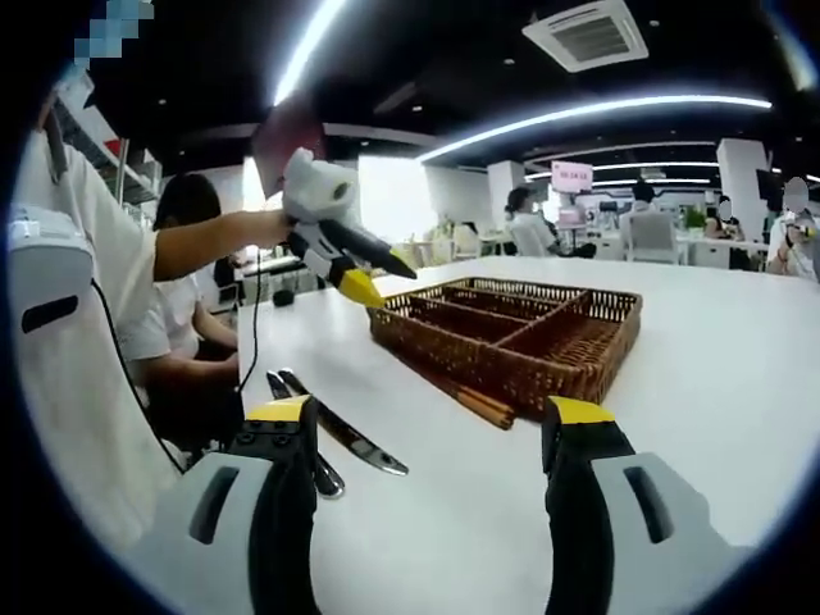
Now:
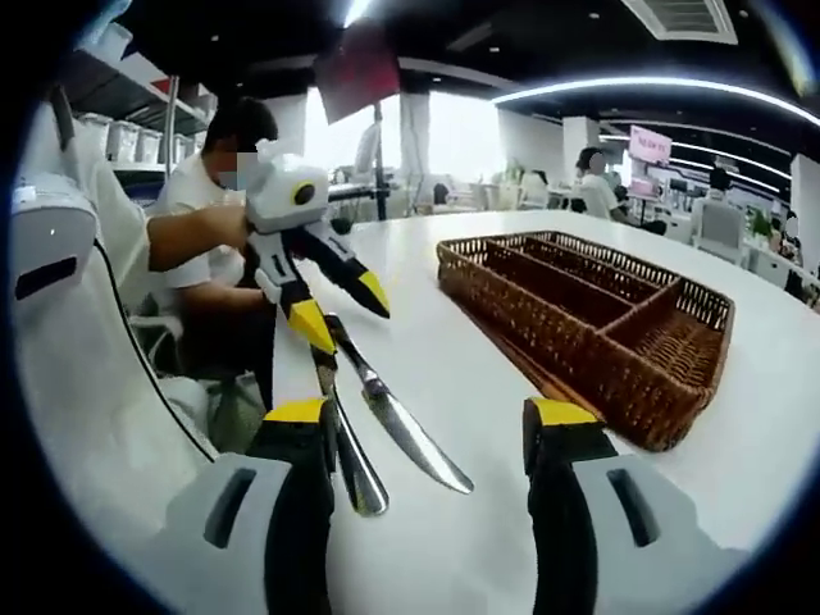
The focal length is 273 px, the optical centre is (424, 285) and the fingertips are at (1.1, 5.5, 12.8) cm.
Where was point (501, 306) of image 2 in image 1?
[421, 345]
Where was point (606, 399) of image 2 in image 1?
[513, 394]
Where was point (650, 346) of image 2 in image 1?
[558, 352]
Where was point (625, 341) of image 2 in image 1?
[525, 350]
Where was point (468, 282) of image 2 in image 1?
[396, 331]
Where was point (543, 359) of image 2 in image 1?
[458, 377]
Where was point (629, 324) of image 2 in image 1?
[526, 336]
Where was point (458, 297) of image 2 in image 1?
[389, 345]
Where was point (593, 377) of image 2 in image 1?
[498, 381]
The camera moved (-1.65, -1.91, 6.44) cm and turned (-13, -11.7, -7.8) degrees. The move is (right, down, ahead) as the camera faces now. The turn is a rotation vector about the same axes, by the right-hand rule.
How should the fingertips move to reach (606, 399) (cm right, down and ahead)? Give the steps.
Match in image 1: (513, 394)
Lens distortion: too large to triangulate
Estimated depth ≈ 14.0 cm
Right of the camera ≈ 12.2 cm
Down from the camera ≈ 7.6 cm
Offset = (right, down, depth) - fingertips = (12.2, 7.6, 14.0) - (1.1, 5.5, 12.8) = (11.1, 2.1, 1.2) cm
If I closed now, would that point be between the fingertips? no
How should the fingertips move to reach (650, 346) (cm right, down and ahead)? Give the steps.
Match in image 1: (558, 352)
Lens distortion: too large to triangulate
Estimated depth ≈ 19.4 cm
Right of the camera ≈ 22.2 cm
Down from the camera ≈ 6.0 cm
Offset = (right, down, depth) - fingertips = (22.2, 6.0, 19.4) - (1.1, 5.5, 12.8) = (21.1, 0.5, 6.6) cm
If I closed now, would that point be between the fingertips? no
